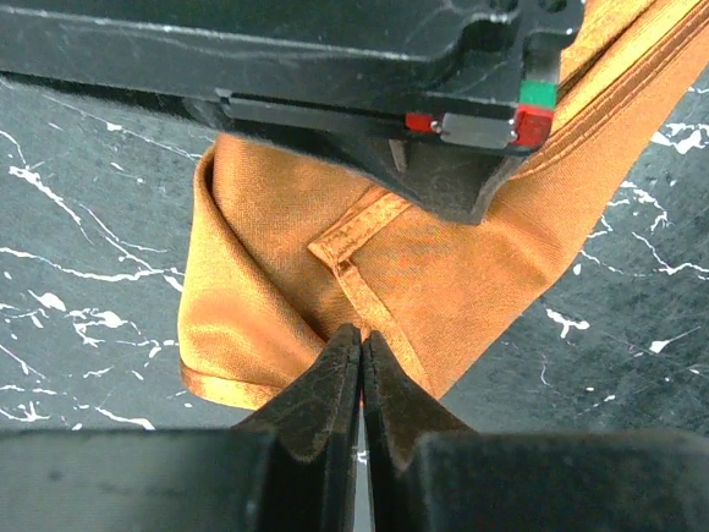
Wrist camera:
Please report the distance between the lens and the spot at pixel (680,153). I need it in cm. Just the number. 16.3
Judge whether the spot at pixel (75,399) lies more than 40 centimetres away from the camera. no
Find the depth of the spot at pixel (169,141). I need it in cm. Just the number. 17.3
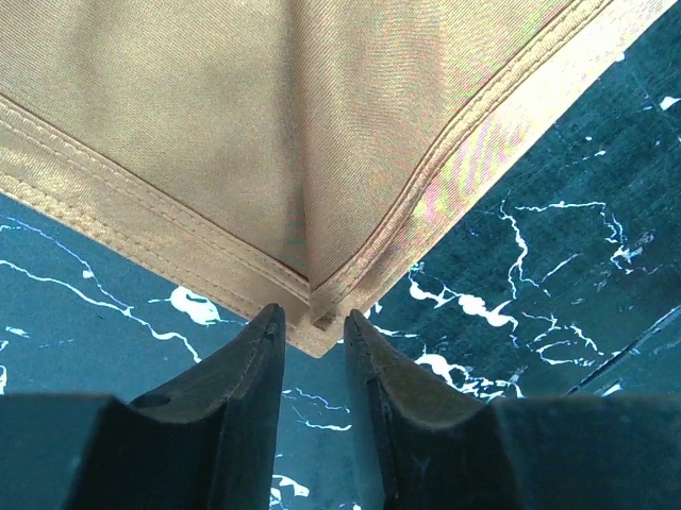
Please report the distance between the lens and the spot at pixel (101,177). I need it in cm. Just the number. 13.3
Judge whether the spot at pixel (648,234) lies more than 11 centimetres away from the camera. yes
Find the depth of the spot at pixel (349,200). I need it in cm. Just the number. 13.8
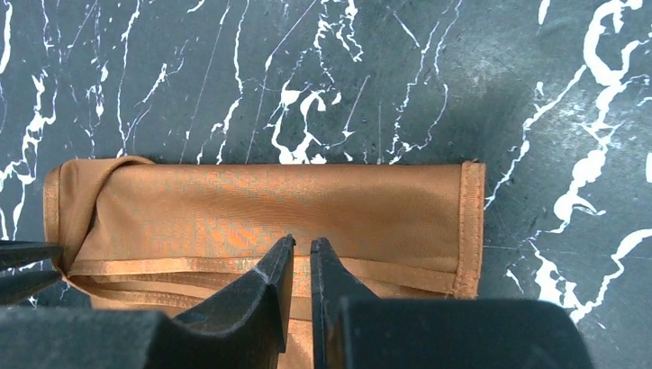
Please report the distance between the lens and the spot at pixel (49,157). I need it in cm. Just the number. 26.4
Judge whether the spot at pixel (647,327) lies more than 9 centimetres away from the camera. yes
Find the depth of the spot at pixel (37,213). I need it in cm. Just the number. 28.0
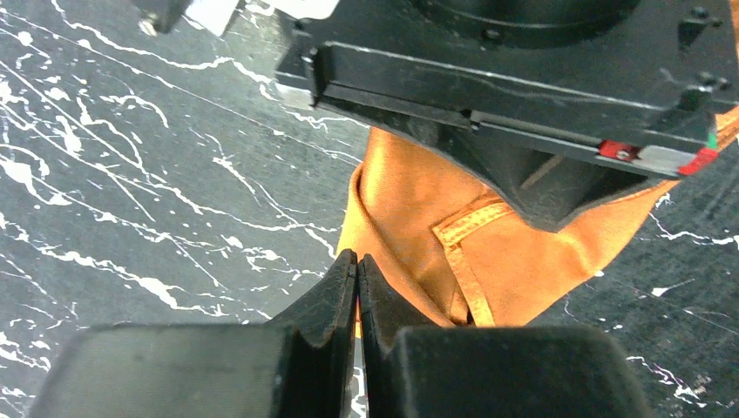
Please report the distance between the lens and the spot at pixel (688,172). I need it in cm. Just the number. 8.1
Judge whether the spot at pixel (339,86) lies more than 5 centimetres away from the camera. yes
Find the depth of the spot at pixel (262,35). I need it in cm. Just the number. 17.5
